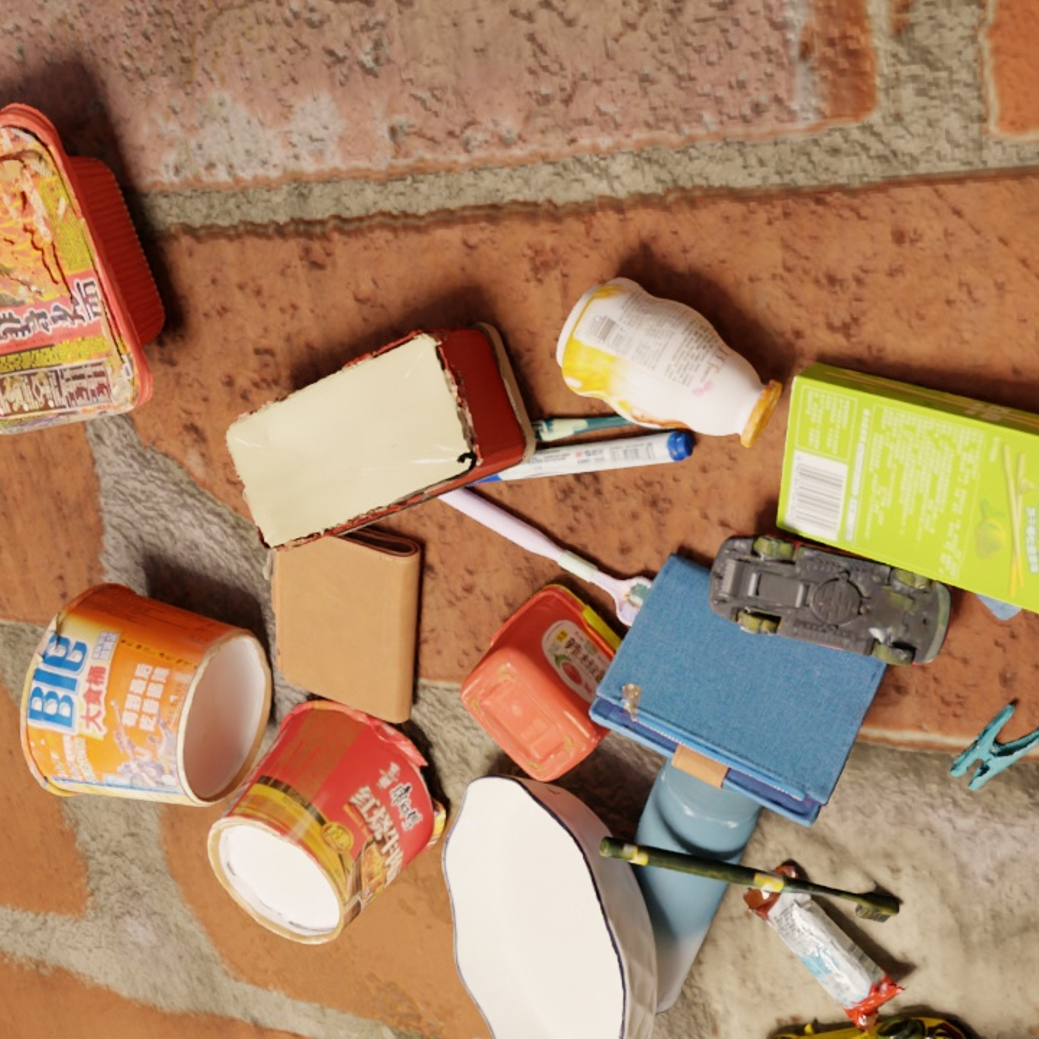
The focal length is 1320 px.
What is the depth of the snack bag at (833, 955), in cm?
78.7
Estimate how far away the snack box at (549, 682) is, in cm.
77.2
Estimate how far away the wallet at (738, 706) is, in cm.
70.7
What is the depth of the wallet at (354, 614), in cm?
86.2
